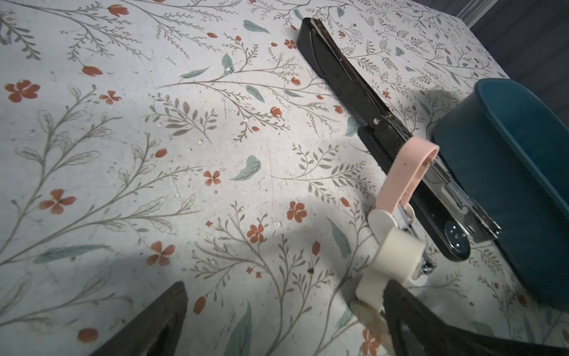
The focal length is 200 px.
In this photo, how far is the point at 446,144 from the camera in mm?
243

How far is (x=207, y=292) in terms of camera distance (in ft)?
0.388

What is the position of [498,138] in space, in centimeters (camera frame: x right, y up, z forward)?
(21.0, 3.7, 19.6)

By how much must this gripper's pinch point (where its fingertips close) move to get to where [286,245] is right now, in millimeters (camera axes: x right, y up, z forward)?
(2, 5, 51)

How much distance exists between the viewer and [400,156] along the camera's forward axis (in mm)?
136

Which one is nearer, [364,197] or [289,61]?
[364,197]

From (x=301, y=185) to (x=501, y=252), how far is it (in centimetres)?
23.9

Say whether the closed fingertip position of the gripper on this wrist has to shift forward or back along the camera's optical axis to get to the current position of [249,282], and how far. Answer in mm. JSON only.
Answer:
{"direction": "forward", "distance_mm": 33}

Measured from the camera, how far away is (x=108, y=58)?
159 mm

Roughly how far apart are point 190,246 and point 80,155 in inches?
3.47

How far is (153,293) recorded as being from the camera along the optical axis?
11.0 centimetres

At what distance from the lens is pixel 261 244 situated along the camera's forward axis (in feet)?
0.458

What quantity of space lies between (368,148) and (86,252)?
234 millimetres

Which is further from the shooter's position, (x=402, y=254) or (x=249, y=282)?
(x=249, y=282)

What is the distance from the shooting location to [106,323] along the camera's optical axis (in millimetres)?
100

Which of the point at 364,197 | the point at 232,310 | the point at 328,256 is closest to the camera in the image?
the point at 232,310

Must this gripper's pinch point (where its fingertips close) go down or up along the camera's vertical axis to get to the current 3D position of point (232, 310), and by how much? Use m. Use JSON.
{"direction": "down", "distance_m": 0.023}

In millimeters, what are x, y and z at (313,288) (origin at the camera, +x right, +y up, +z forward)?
(20, -72, 139)

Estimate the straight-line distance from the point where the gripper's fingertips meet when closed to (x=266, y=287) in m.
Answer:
0.040

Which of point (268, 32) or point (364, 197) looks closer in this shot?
point (364, 197)

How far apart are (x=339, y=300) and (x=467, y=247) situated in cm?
14.5

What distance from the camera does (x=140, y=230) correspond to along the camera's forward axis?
0.393 feet

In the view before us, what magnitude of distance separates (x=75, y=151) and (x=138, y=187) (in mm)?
43

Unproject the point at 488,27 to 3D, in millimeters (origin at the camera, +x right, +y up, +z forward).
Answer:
(586, 405, 574)

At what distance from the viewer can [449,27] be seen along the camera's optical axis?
1.638ft

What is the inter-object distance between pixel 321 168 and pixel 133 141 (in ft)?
0.486

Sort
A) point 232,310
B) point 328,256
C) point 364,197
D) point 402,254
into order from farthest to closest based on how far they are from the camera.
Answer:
point 364,197 > point 328,256 > point 232,310 > point 402,254
